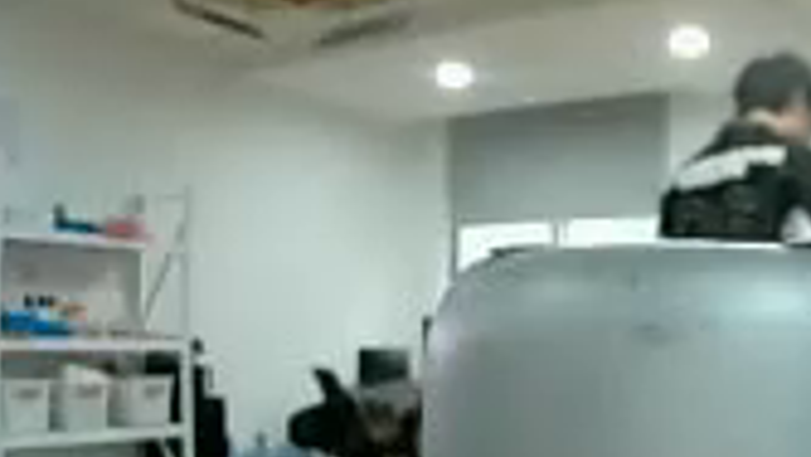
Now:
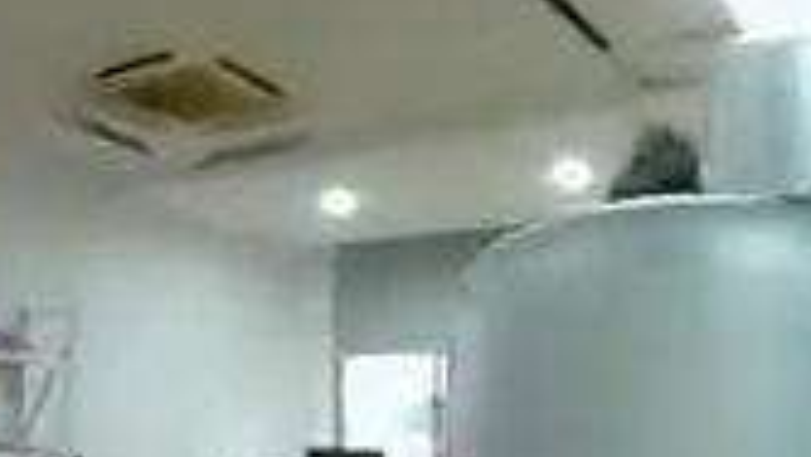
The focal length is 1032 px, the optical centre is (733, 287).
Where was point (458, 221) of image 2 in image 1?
[574, 90]
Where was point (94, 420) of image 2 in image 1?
[213, 299]
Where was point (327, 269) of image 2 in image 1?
[444, 139]
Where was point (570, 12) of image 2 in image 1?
out of view
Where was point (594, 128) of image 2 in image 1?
out of view
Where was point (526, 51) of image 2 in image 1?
out of view
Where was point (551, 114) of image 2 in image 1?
out of view
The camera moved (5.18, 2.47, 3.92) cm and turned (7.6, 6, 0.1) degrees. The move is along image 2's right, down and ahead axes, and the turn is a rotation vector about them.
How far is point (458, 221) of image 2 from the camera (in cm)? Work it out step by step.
Same point in image 1: (574, 90)
Lens distortion: small
With the camera's turn undone = (574, 90) rotated by (-7.6, -6, -0.1) degrees = (464, 227)
Disparity in x = 464 − 458 = 6 px, too small to triangulate
Estimated depth ≈ 558.0 cm
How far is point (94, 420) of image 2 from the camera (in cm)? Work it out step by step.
Same point in image 1: (213, 299)
Lens distortion: too large to triangulate
Estimated depth ≈ 441.2 cm
